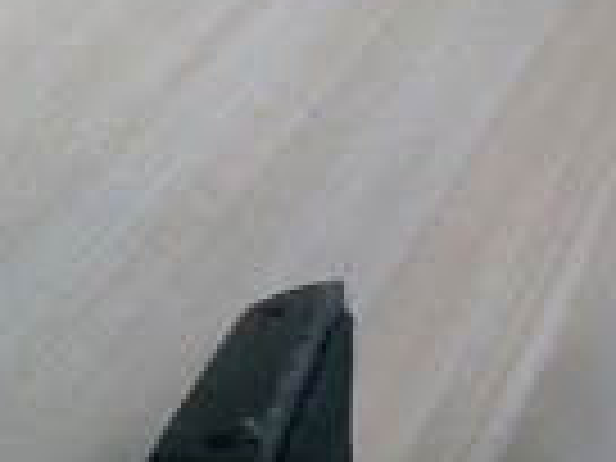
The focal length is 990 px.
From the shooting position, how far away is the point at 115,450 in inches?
5.14

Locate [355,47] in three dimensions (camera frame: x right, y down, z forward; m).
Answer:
(0.008, -0.030, 0.165)

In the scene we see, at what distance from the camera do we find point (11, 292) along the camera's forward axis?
141 millimetres

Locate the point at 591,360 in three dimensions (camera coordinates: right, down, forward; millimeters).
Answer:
(42, 19, 139)

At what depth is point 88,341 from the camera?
138mm

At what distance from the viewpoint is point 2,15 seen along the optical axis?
0.536 feet

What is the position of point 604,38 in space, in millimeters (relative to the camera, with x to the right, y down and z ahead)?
(52, -34, 170)

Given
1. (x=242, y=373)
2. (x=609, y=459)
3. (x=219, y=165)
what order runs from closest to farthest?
(x=242, y=373), (x=609, y=459), (x=219, y=165)

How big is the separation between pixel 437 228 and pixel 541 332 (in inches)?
0.88

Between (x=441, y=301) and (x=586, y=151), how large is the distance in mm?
38

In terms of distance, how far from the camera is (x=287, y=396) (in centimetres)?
7.6

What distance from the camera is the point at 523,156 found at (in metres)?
0.156

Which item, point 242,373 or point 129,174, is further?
point 129,174

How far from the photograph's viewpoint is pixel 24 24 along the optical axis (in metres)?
0.163

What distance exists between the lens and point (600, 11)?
0.173 metres

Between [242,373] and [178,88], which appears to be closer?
[242,373]

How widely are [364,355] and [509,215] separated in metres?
0.033

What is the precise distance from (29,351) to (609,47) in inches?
4.17

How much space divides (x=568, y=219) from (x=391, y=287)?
0.102ft

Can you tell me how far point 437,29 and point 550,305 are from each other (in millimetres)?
53

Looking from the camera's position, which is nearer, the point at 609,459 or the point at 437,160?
the point at 609,459

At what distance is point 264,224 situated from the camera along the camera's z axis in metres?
0.148

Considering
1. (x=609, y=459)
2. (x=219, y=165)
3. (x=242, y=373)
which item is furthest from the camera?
(x=219, y=165)
